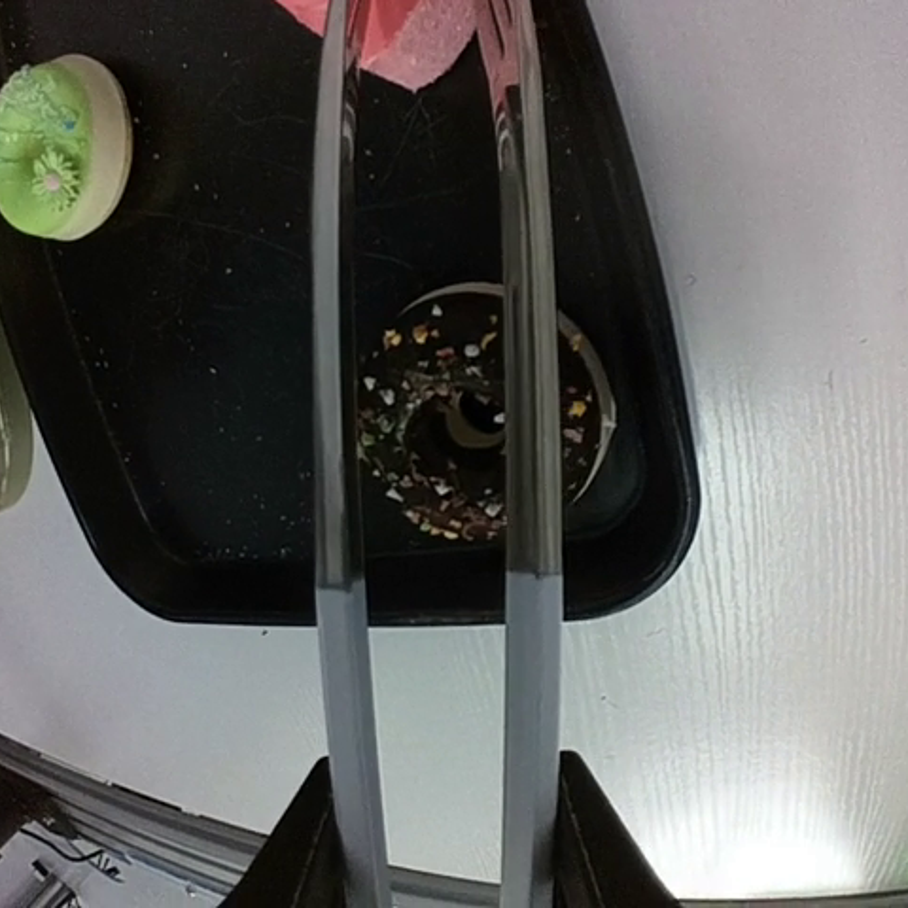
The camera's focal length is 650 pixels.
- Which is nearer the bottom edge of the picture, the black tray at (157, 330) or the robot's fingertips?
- the robot's fingertips
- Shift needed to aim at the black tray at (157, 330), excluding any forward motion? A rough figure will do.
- 107 mm left, 31 mm up
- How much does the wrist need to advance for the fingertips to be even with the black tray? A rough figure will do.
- 160 mm
